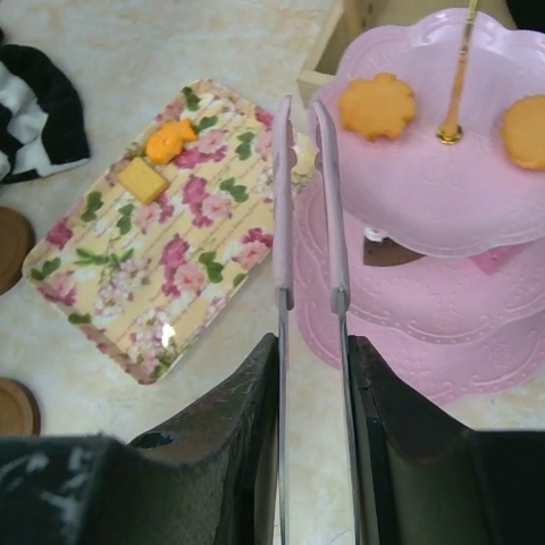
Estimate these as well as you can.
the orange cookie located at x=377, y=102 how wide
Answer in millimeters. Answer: 42 mm
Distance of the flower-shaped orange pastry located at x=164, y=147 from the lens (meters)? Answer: 0.530 m
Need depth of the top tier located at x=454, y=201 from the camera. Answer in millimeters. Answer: 262 mm
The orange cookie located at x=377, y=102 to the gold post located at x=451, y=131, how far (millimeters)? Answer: 44 mm
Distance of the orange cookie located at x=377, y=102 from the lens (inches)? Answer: 10.7 in
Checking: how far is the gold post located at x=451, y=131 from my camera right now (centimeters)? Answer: 26.9 cm
